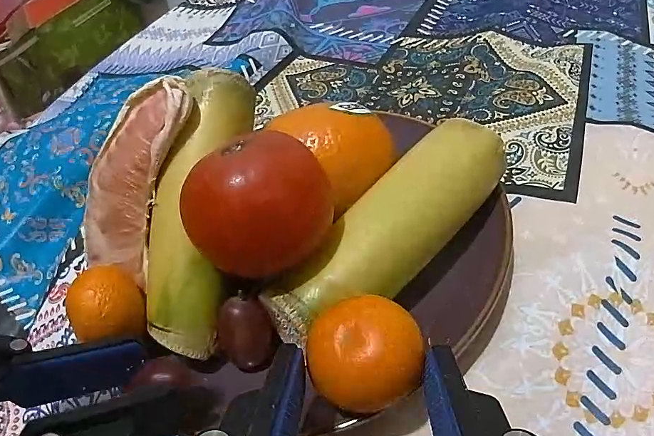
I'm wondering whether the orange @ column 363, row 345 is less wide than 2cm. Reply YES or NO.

NO

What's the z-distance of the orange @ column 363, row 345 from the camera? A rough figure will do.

0.11m

